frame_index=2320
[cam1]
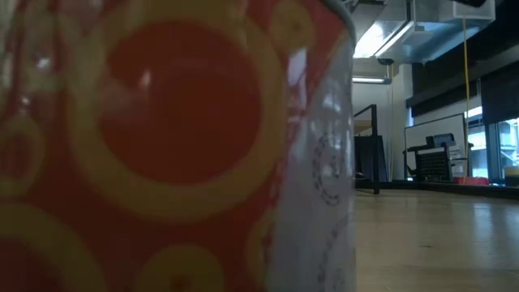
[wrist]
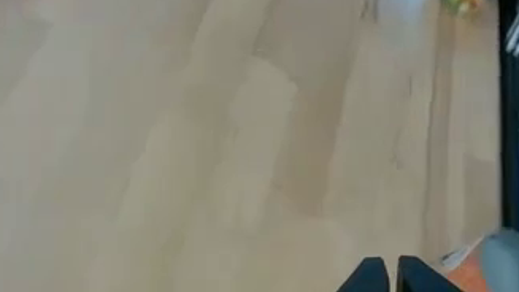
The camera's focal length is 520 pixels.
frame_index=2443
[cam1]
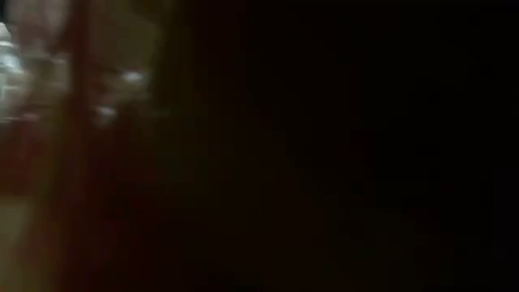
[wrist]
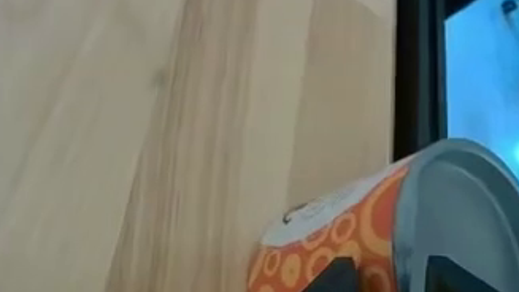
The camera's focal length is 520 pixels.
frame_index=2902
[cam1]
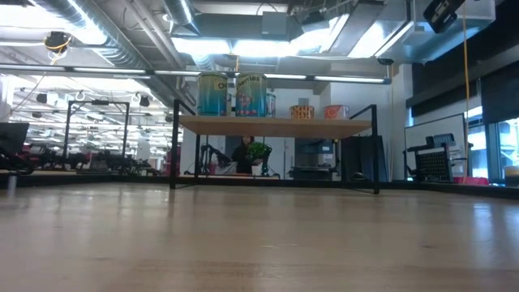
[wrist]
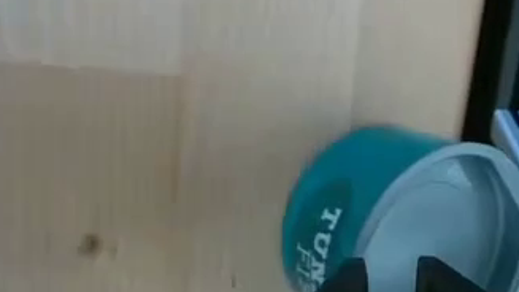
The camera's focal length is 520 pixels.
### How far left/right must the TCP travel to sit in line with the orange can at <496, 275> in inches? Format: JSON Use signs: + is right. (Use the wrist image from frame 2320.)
{"right_in": 4.5}

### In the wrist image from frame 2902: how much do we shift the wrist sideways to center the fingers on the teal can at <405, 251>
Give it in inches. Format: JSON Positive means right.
{"right_in": 0.3}

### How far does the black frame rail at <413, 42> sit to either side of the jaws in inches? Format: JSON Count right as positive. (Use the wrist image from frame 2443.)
{"right_in": 0.9}

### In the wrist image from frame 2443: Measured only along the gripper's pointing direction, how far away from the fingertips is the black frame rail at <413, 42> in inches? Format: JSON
{"result_in": 5.5}

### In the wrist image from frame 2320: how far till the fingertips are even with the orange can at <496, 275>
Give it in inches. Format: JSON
{"result_in": 10.2}

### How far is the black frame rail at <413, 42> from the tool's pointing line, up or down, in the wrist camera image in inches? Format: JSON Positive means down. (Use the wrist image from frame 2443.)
{"down_in": -1.5}

